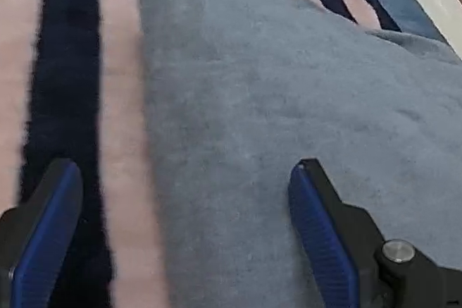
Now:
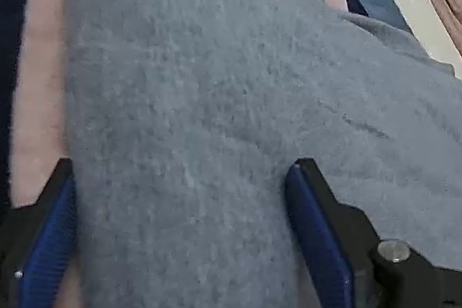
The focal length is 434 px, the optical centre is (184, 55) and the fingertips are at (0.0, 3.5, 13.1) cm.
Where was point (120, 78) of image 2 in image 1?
[190, 87]
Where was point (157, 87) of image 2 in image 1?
[219, 90]
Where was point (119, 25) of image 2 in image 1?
[185, 47]
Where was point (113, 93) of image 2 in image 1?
[185, 98]
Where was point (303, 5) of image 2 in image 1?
[337, 26]
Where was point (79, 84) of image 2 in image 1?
[157, 95]
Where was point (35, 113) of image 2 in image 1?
[117, 130]
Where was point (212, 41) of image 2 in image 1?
[260, 51]
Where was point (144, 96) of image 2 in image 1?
[210, 98]
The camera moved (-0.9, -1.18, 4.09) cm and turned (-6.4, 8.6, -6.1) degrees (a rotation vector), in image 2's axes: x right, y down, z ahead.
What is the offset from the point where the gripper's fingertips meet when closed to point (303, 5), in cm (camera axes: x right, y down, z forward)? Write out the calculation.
Same point in image 1: (337, 26)
Lens distortion: too large to triangulate
Depth: about 20.9 cm
Right of the camera: about 5.9 cm
Down from the camera: about -2.5 cm
Offset = (right, down, depth) - fingertips = (5.9, -2.5, 20.9) - (0.0, 3.5, 13.1) = (5.9, -6.0, 7.8) cm
Between the fingers? no
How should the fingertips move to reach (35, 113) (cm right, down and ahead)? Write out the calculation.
Same point in image 1: (117, 130)
Lens distortion: small
Corrected for the turn = (117, 130) rotated by (6.4, -8.6, 6.1) degrees = (44, 71)
Disparity in y = 71 - 113 = -42 px
Pixels from centre = 71 - 55 = 16 px
Depth = (focal length * move down - pixels from centre * move ahead) / disparity = (434 * (-1.18) - 16 * 4.09) / (-42) = (-512.12 - 65.44) / (-42) = -577.56 / (-42) = 13.8 cm
Right of the camera: about -5.0 cm
Down from the camera: about 1.9 cm
Offset = (right, down, depth) - fingertips = (-5.0, 1.9, 13.8) - (0.0, 3.5, 13.1) = (-5.0, -1.6, 0.7) cm
Between the fingers? maybe
